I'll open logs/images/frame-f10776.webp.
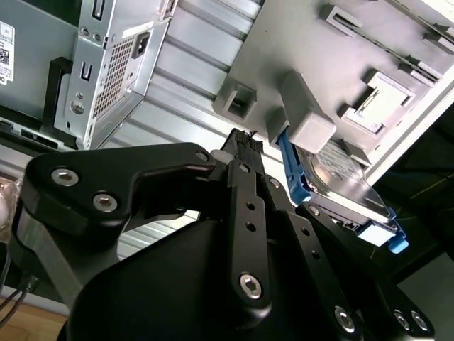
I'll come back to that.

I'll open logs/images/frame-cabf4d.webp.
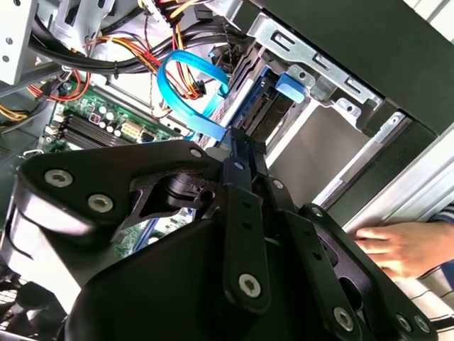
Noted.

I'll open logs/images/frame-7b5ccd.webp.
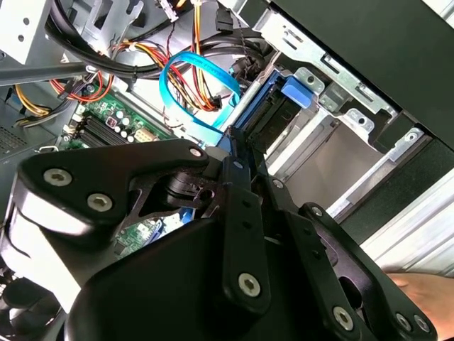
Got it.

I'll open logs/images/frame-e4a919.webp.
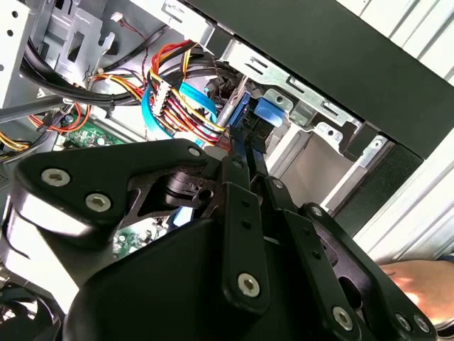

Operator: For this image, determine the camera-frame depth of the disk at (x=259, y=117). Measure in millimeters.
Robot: 166
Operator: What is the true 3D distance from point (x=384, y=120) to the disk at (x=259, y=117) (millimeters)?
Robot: 66
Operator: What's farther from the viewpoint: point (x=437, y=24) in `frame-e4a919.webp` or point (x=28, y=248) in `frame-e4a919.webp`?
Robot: point (x=437, y=24) in `frame-e4a919.webp`
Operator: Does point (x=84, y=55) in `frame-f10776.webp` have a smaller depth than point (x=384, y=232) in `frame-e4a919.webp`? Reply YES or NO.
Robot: YES.
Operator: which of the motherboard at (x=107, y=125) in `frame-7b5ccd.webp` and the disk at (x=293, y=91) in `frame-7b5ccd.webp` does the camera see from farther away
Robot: motherboard
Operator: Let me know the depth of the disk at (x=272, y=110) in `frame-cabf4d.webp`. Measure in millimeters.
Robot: 170
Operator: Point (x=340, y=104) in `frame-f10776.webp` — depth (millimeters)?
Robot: 339
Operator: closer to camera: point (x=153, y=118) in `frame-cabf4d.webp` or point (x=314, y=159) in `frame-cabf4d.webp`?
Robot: point (x=314, y=159) in `frame-cabf4d.webp`
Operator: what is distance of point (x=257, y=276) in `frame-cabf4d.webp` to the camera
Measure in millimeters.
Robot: 67
